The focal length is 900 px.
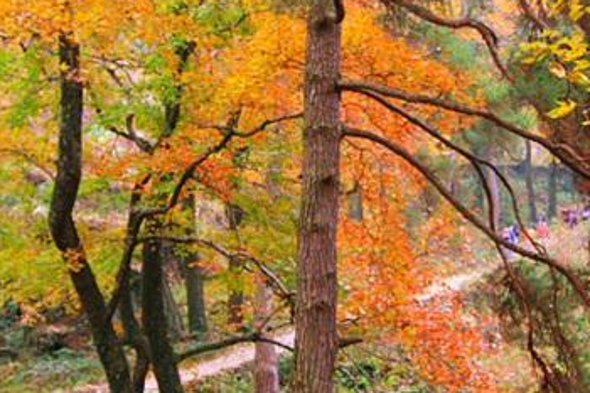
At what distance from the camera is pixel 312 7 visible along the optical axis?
29.1ft

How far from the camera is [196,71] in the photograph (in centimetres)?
1115

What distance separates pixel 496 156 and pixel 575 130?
1379cm

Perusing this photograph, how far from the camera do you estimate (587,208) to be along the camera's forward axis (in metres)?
8.47

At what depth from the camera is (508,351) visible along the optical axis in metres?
19.4

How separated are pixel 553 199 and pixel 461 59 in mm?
24454

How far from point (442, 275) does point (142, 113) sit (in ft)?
23.1

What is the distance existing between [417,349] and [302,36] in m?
4.24

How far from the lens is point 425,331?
11.5m

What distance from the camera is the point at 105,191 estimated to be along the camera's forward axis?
1415cm

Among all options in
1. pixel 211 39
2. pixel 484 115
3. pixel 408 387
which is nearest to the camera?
pixel 484 115

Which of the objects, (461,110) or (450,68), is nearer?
(461,110)

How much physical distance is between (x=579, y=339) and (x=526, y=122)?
3.95m

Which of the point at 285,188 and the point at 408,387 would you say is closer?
the point at 285,188

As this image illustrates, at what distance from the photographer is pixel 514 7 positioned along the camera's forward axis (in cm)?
986

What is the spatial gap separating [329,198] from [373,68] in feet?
8.36

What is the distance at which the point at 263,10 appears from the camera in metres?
10.5

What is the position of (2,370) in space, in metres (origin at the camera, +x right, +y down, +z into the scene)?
(-6.08, 3.65, 19.80)

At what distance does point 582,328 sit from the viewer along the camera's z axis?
10.00m

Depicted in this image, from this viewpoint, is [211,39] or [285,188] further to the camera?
[285,188]

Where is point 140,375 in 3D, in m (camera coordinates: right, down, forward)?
(-2.11, 2.47, 12.80)

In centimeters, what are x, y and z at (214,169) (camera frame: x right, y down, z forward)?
(-97, -33, 1139)

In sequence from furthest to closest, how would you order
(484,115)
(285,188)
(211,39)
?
1. (285,188)
2. (211,39)
3. (484,115)
